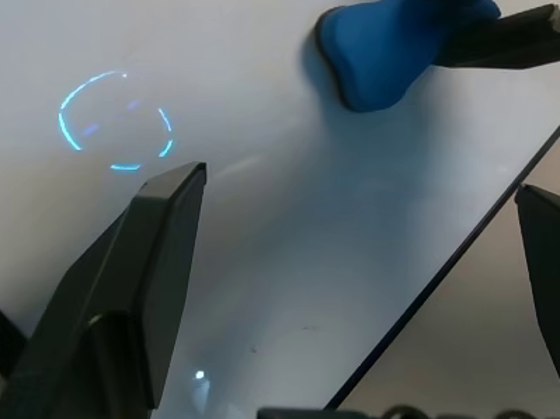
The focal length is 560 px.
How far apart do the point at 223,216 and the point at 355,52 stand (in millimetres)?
73

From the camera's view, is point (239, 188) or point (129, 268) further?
point (239, 188)

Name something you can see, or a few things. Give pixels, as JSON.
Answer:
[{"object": "bluish ring", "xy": [114, 121]}]

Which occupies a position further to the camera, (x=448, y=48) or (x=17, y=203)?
(x=448, y=48)

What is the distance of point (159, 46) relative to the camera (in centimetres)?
15.9

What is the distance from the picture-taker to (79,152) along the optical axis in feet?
0.486

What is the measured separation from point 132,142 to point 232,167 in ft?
0.113

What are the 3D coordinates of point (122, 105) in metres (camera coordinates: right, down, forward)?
(-0.043, -0.029, 0.154)

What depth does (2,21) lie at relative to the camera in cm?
13.3

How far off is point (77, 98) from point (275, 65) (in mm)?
68

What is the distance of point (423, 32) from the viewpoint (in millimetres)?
191

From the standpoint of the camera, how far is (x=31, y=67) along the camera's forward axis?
13.9 centimetres

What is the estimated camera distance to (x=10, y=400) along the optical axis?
0.067 metres

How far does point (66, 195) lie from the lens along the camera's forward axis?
0.147 metres

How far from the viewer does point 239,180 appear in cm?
18.1

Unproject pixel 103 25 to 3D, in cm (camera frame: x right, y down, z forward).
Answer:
(-4.7, -4.9, 14.8)

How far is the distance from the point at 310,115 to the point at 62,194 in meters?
0.089

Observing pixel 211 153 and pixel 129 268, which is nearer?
pixel 129 268
